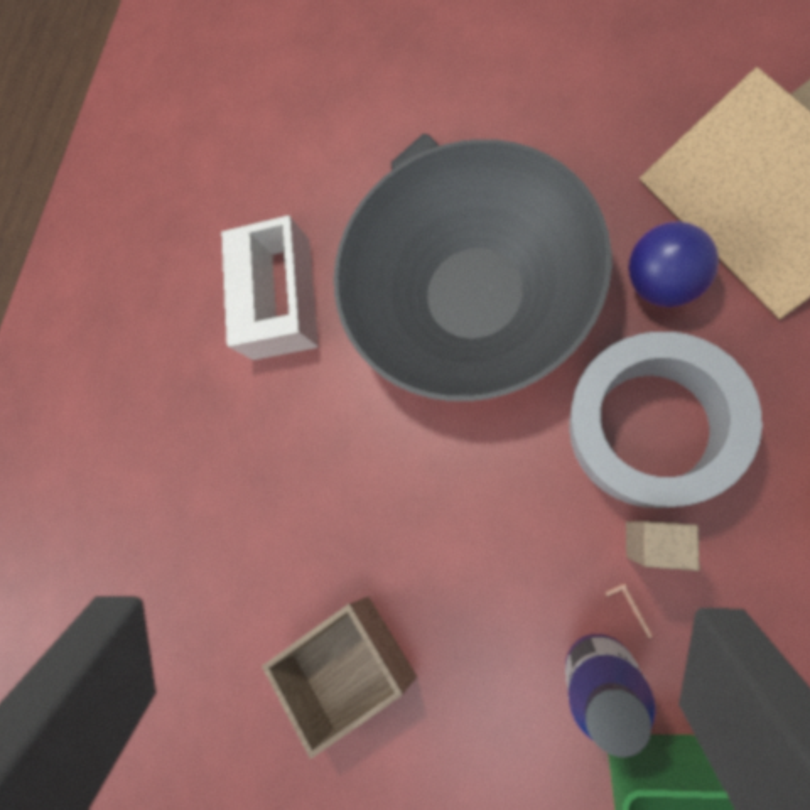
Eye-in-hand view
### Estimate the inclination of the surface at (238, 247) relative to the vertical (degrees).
around 90°

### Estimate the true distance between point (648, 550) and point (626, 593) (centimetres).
around 8 centimeters

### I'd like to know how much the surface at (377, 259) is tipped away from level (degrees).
around 42°

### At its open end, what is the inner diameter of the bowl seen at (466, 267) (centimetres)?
around 19 centimeters

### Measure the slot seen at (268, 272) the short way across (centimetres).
around 3 centimeters

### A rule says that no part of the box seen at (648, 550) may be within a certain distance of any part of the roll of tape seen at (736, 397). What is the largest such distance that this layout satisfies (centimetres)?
around 1 centimeter

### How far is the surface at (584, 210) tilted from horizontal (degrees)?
around 52°

